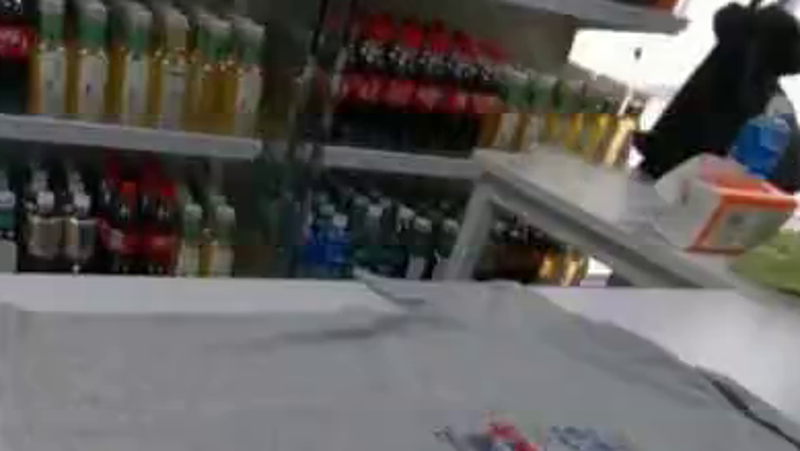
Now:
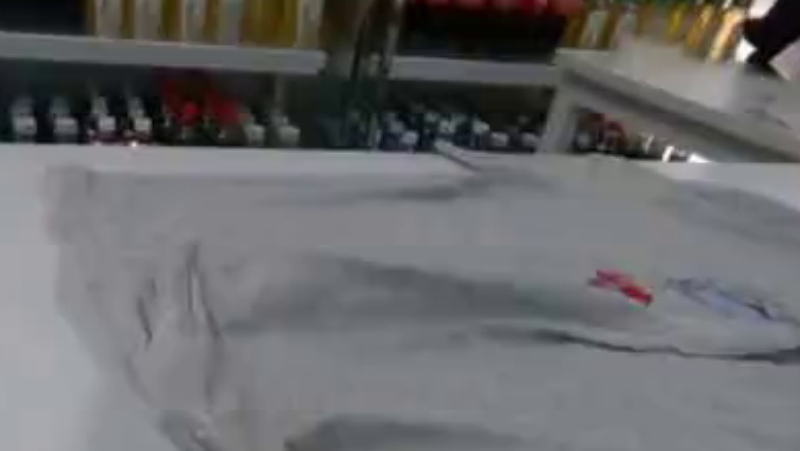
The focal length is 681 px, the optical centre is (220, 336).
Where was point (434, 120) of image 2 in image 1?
[363, 203]
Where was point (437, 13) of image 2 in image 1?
[365, 108]
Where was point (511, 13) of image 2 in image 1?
[433, 110]
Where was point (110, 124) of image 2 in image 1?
[49, 200]
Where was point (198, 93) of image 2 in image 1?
[137, 168]
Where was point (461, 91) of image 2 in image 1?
[388, 177]
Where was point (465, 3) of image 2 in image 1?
[392, 100]
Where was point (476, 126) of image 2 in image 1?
[401, 211]
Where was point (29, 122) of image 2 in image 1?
out of view
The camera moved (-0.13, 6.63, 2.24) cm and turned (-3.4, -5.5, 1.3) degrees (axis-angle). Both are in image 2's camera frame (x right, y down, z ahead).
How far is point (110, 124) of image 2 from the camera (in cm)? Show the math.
Same point in image 1: (49, 200)
Lens distortion: small
Corrected for the turn = (49, 200) rotated by (3.4, 5.5, -1.3) degrees = (112, 164)
Shift in y = 164 - 124 = 40 px
Pixels from centre = 164 - 336 = -172 px
Depth = (focal length × move down - pixels from centre × move ahead) / shift = (681 × 6.63 - (-172) × 2.24) / 40 = (4515.03 - (-385.28)) / 40 = 4900.31 / 40 = 122.5 cm
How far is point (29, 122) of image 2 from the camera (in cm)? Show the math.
Same point in image 1: out of view, so can't triangulate
Estimated depth ≈ 120.1 cm
